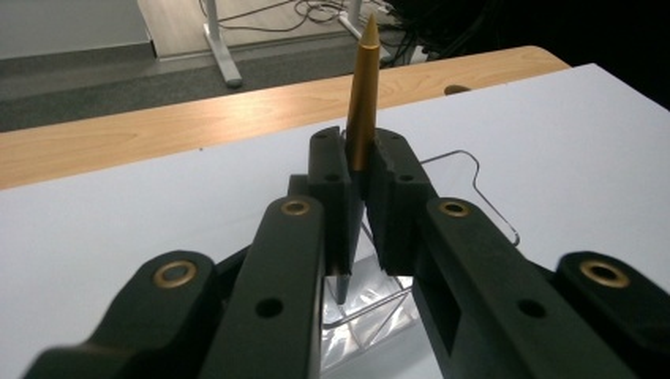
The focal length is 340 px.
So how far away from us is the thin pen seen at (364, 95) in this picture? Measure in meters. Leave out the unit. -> 0.096
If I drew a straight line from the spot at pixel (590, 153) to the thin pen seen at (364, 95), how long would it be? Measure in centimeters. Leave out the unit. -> 40.6
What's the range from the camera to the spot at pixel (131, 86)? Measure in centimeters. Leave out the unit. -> 135.8
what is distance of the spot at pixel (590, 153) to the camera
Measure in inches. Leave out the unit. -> 15.2
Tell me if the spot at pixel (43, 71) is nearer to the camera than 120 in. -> Yes.
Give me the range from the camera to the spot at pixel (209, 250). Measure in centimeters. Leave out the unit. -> 25.4
